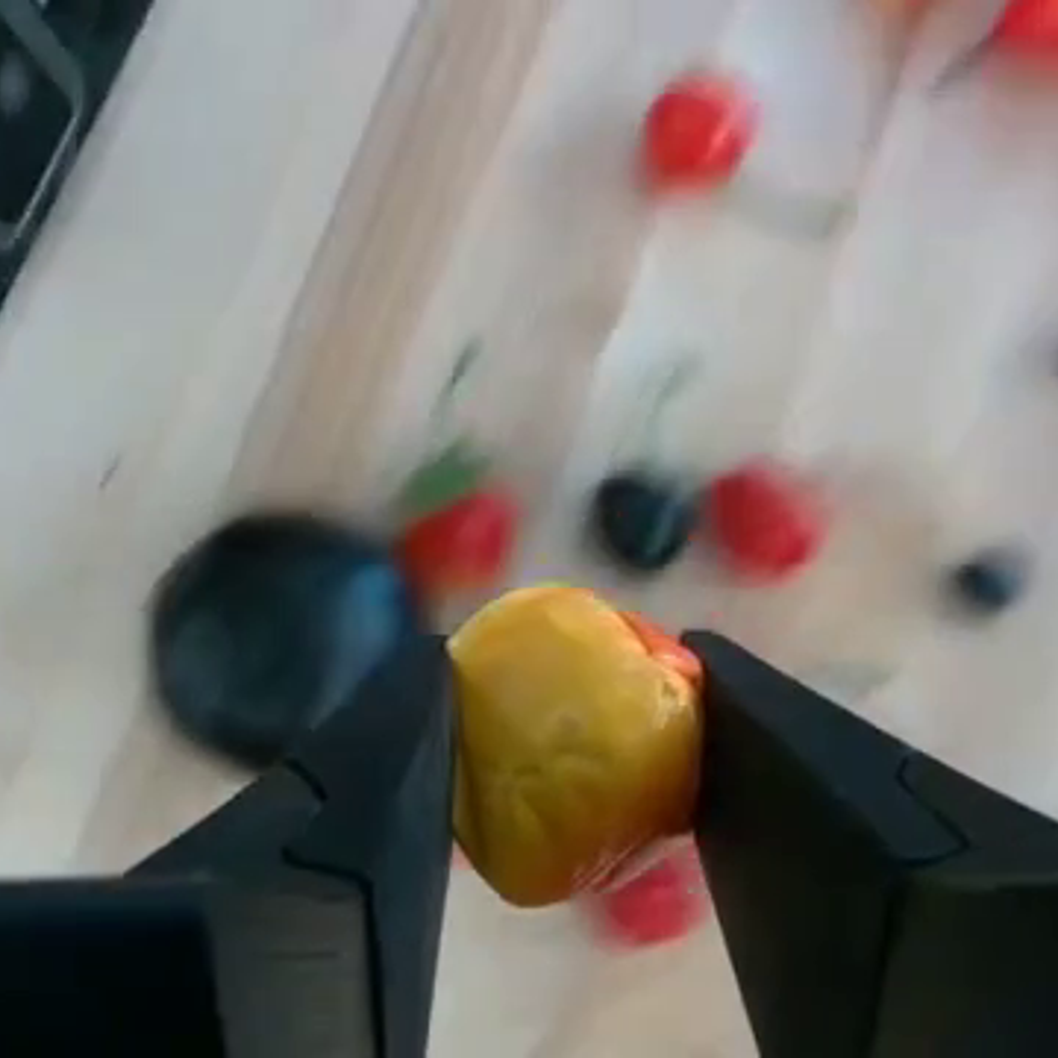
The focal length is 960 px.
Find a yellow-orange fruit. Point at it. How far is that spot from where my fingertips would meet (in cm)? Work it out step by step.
Where the fingertips would meet: pixel (588, 691), depth ≈ 10.9 cm
Yellow-orange fruit: pixel (565, 745), depth ≈ 9.2 cm
Ahead = object depth - fingertip depth = 9.2 - 10.9 = -1.7 cm
Right of the fingertips ≈ -0.4 cm
Down from the fingertips ≈ 0.2 cm
Total distance = √(ahead² + right² + down²) = √((-1.7)² + (-0.4)² + 0.2²) = 1.8 cm
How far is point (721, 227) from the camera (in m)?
0.236
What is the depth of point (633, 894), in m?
0.196
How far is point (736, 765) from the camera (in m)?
0.091
